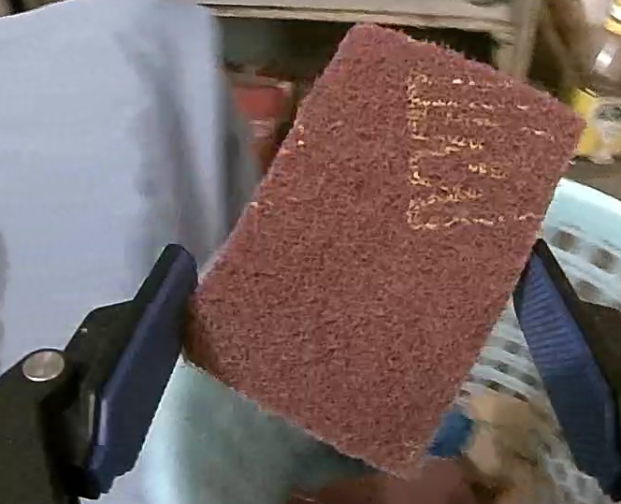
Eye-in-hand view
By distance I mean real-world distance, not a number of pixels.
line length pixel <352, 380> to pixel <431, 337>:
0.017 m.
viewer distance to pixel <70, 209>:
0.299 m.
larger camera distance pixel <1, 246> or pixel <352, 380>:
Pixel <1, 246>.
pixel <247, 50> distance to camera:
0.981 m.
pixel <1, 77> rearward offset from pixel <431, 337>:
0.282 m.
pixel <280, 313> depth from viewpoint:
0.111 m.
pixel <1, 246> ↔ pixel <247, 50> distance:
0.787 m.
